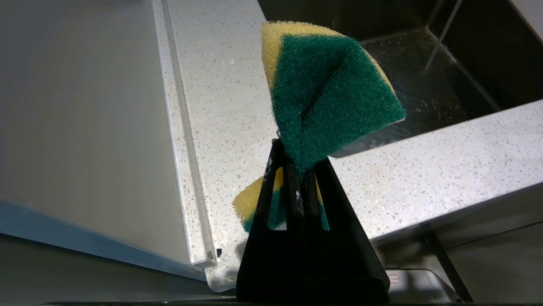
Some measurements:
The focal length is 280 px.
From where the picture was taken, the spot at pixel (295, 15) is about 62 cm away.
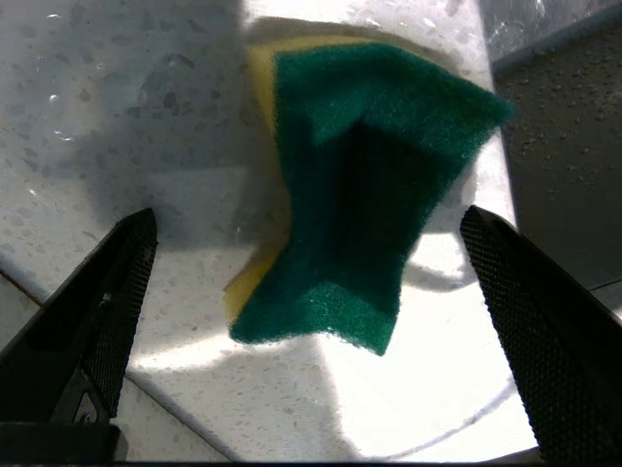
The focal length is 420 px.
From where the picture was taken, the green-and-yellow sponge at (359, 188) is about 11 cm away.
